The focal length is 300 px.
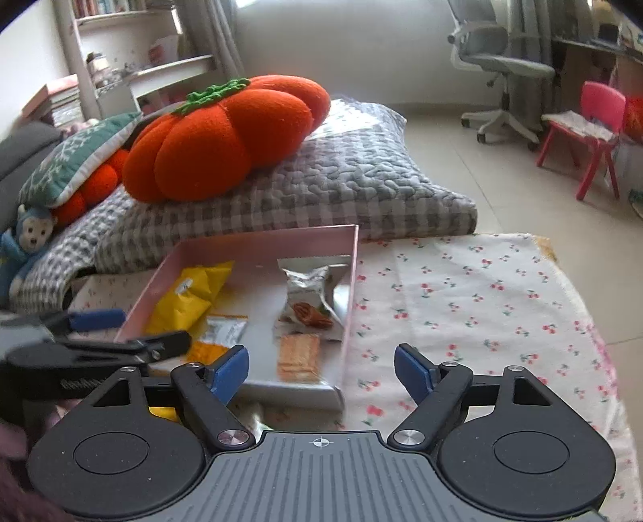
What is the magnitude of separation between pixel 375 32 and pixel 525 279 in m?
2.033

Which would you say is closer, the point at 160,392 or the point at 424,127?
the point at 160,392

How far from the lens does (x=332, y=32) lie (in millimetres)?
1512

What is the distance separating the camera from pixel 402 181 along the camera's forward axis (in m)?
0.371

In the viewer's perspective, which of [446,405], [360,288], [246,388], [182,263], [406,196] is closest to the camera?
[446,405]

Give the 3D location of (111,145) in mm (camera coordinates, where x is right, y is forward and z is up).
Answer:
(-558, 591, 348)

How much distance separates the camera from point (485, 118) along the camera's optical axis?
1.430 meters

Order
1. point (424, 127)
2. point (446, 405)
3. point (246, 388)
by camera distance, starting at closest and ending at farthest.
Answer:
1. point (446, 405)
2. point (246, 388)
3. point (424, 127)

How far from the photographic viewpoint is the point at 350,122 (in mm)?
568

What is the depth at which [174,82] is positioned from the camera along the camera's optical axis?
1258 mm

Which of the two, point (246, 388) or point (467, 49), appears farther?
point (467, 49)

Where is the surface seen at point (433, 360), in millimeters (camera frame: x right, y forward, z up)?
(98, 247, -74)

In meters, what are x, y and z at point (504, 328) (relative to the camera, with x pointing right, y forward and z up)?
(0.177, 0.252, -0.050)

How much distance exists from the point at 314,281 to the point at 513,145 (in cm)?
167.3

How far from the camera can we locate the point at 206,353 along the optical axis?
0.278m

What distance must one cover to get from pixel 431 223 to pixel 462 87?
202.5 cm

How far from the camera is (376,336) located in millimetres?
279

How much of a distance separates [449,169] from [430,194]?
39.65 inches

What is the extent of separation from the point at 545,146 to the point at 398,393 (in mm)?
1461

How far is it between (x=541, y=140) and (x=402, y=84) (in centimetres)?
102.0

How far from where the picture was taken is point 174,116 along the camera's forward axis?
0.402 metres

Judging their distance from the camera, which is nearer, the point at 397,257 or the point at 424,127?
the point at 397,257

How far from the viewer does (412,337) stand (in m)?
0.269
